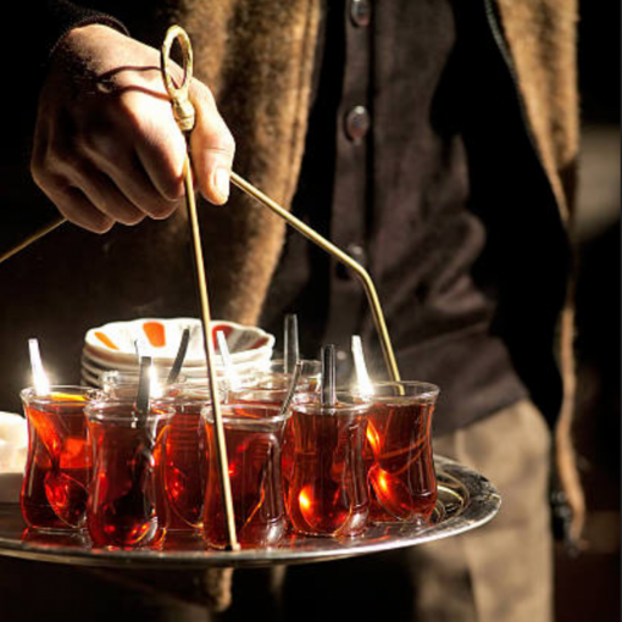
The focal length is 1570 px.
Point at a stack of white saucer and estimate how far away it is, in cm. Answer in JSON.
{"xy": [167, 344], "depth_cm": 112.8}
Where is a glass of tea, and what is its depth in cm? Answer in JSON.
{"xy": [127, 473], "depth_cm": 87.3}
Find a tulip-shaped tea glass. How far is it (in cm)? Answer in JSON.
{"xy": [56, 457], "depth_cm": 91.9}
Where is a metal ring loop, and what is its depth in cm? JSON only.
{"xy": [170, 85], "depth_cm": 86.2}
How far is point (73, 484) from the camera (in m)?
0.913
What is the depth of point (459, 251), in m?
1.419
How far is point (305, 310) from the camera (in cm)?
135.0
